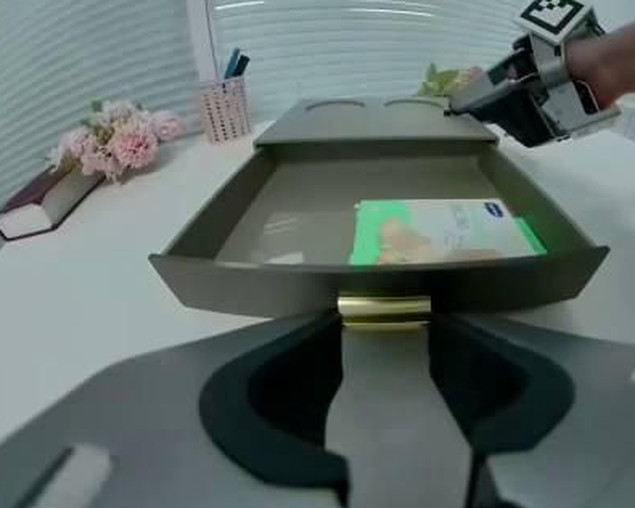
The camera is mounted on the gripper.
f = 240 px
**If you measured from the camera, how much farther would the point at 258,177 be than the brass handle located at 383,306?
A) 0.047 metres
B) 0.023 metres
C) 0.096 metres
D) 0.011 metres**
C

**Which is more close to camera, the point at 465,158 or the pink pen pot located at 222,106?
A) the point at 465,158
B) the pink pen pot located at 222,106**
A

**So how far away from us is the point at 365,84 in this picture?
A) 0.610 metres
B) 0.433 metres
C) 0.219 metres
D) 0.308 metres**
B

**I'm trying to figure out if the point at 520,108 or the point at 248,131 is closer to the camera. Which?
A) the point at 248,131
B) the point at 520,108**
B

**So how far away from us is the point at 503,97 in this picture?
A) 0.094 metres
B) 0.159 metres
C) 0.271 metres
D) 0.055 metres**
B

